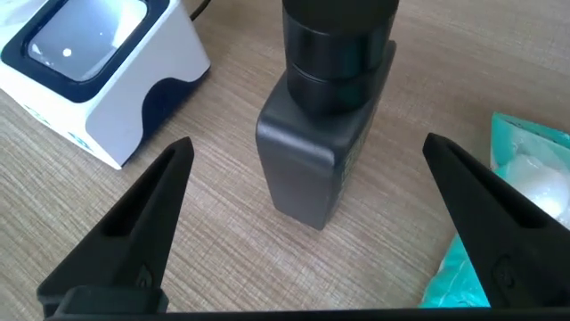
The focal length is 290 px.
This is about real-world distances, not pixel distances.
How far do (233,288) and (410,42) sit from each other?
0.24 metres

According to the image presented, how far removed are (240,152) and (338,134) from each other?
127 millimetres

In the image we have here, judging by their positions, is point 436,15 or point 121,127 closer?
point 121,127

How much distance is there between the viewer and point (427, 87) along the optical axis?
0.761 ft

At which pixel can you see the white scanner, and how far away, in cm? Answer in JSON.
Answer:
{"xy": [89, 71], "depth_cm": 17.8}

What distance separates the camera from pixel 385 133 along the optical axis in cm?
21.6

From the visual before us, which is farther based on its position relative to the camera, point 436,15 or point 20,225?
point 436,15

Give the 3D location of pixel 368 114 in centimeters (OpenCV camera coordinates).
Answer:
(3.1, -1.7, 10.6)

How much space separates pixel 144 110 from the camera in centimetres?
20.1

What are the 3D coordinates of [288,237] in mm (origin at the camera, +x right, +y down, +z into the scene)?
(2, 49, 187)

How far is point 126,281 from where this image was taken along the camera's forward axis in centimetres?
6.9

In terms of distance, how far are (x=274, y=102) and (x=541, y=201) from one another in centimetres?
15.1

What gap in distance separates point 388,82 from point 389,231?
0.398 feet

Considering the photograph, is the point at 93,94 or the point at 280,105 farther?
the point at 93,94

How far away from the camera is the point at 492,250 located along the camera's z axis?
0.08 meters

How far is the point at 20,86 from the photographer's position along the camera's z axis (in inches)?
7.16

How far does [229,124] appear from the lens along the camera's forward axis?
227 millimetres

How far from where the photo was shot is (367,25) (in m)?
0.07

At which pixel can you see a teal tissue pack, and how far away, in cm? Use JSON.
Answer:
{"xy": [527, 183], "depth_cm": 15.5}
